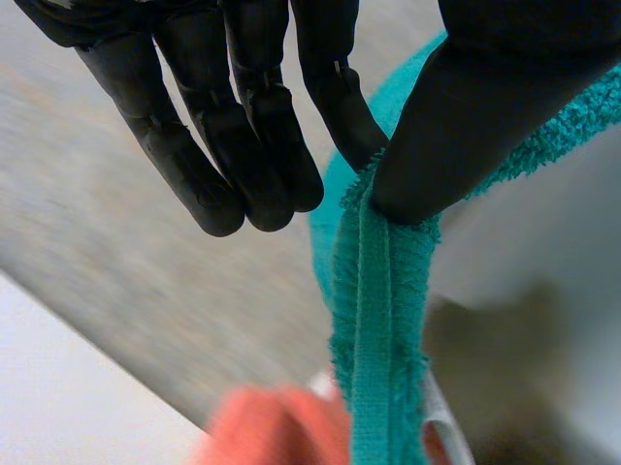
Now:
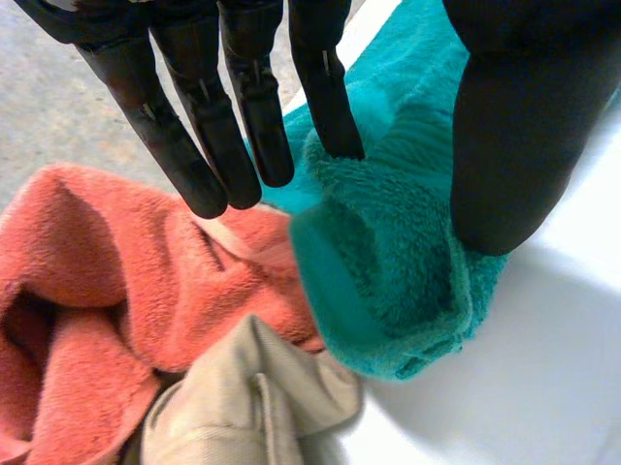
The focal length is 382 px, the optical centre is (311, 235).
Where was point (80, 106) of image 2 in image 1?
[262, 243]
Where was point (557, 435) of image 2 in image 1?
out of view
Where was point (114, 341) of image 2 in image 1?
out of view
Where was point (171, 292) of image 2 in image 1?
out of view
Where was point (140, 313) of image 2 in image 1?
out of view
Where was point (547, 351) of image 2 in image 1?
out of view
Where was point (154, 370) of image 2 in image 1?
out of view
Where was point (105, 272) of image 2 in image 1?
out of view
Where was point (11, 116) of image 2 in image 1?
[211, 250]
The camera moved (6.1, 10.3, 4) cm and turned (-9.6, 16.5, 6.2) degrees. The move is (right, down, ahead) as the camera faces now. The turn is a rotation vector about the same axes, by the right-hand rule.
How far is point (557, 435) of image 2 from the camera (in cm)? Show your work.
Same point in image 1: out of view, so can't triangulate
Estimated depth ≈ 12.7 cm
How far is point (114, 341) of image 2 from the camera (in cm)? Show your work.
Same point in image 1: out of view, so can't triangulate
Estimated depth ≈ 20.6 cm
